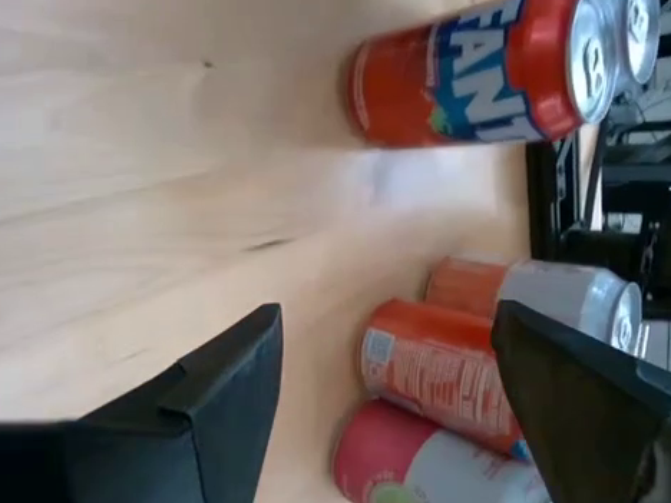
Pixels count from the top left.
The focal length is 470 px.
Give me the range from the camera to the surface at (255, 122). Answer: Roughly 0.220 m.
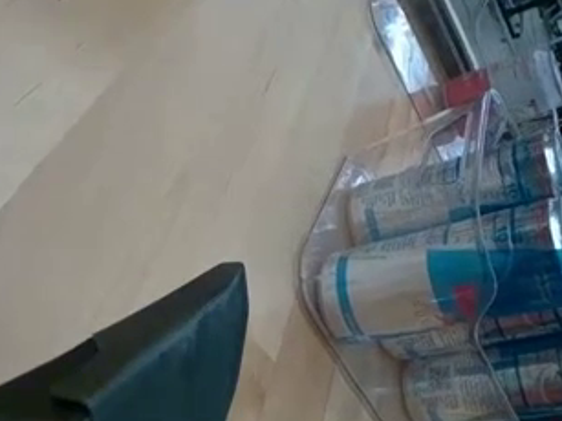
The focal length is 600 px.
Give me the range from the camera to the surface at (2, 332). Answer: Roughly 0.188 m.
